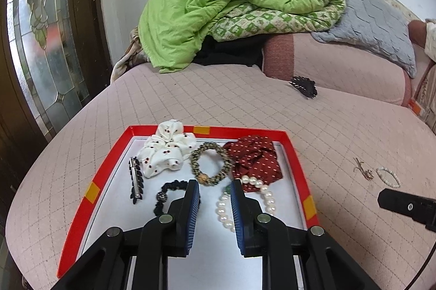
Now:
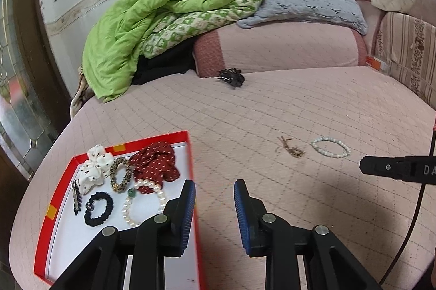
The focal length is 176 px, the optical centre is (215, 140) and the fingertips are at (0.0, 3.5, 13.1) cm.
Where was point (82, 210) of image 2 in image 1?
[145, 198]
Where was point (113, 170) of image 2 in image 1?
[197, 156]
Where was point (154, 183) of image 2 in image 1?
[262, 183]
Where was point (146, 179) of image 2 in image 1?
[253, 177]
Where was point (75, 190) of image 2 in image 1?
[135, 170]
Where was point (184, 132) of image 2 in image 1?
[282, 132]
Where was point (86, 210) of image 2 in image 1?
[157, 202]
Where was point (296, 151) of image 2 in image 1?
[369, 175]
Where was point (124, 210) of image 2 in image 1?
[222, 210]
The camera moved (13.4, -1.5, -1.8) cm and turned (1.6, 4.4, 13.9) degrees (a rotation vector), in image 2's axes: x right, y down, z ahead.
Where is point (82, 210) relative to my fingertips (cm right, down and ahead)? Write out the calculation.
Match in image 1: (145, 198)
Lens distortion: too large to triangulate
Estimated depth ≈ 20.7 cm
Right of the camera ≈ -21.5 cm
Down from the camera ≈ 11.4 cm
Offset = (right, down, depth) - fingertips = (-21.5, 11.4, 20.7) - (0.0, 3.5, 13.1) = (-21.5, 7.9, 7.6) cm
Between the fingers? no
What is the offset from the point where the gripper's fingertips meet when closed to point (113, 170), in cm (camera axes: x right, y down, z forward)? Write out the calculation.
Match in image 1: (197, 156)
Lens distortion: too large to triangulate
Estimated depth ≈ 25.4 cm
Right of the camera ≈ -16.8 cm
Down from the camera ≈ 5.1 cm
Offset = (right, down, depth) - fingertips = (-16.8, 5.1, 25.4) - (0.0, 3.5, 13.1) = (-16.8, 1.6, 12.3) cm
Between the fingers? no
